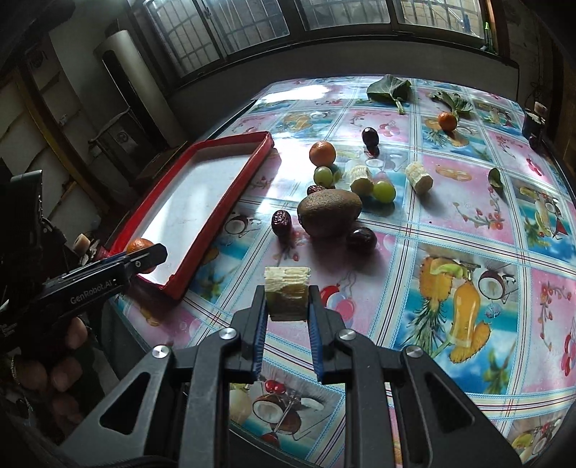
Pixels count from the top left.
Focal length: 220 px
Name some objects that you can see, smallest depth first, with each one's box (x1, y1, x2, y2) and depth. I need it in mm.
- dark purple grape: [346, 227, 377, 253]; 183 mm
- green grape: [372, 180, 396, 203]; 211 mm
- dark purple grape: [271, 210, 292, 238]; 223 mm
- small orange fruit: [437, 112, 457, 132]; 253 mm
- green grape: [314, 166, 333, 188]; 253 mm
- small orange fruit: [309, 141, 336, 167]; 265 mm
- dark purple grape: [362, 127, 379, 147]; 273 mm
- green grape: [329, 164, 342, 185]; 275 mm
- red rimmed white tray: [109, 132, 274, 300]; 322 mm
- green leafy vegetable: [366, 75, 411, 115]; 393 mm

